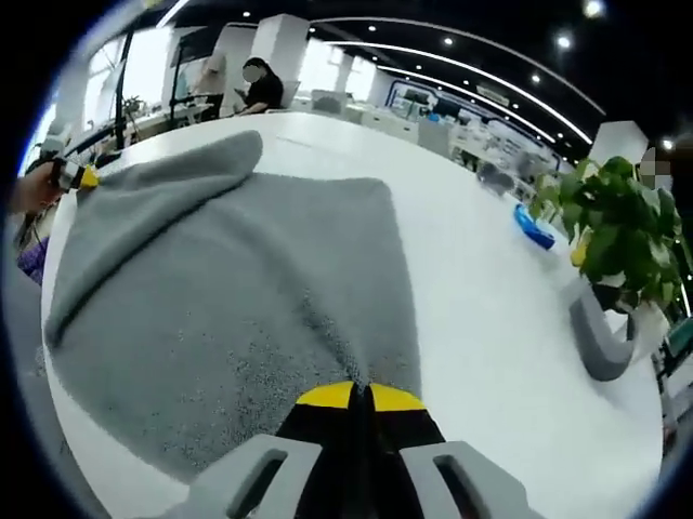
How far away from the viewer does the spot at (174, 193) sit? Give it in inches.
approximately 6.5 in
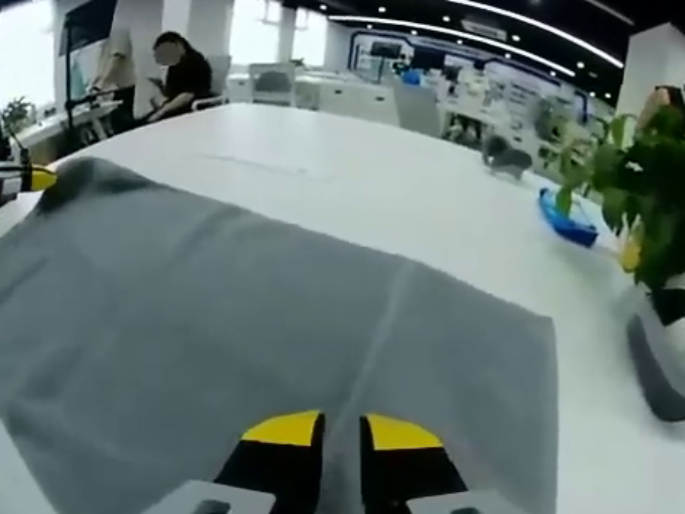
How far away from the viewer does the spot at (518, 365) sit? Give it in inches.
approximately 8.5 in
